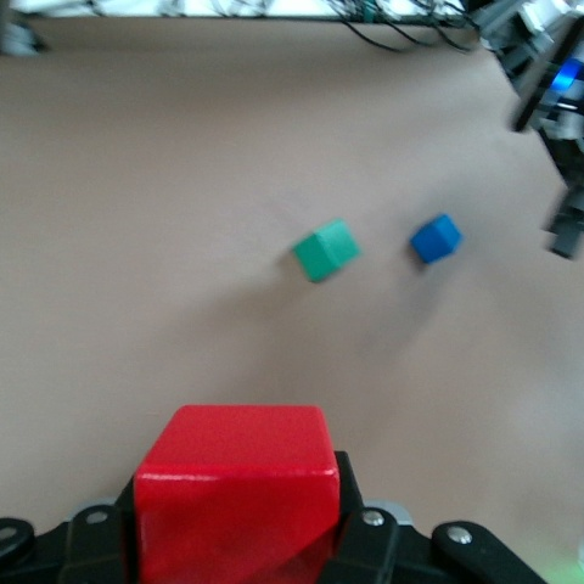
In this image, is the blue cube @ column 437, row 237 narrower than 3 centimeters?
no

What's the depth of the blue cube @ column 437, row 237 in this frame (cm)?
Its depth is about 70 centimeters.

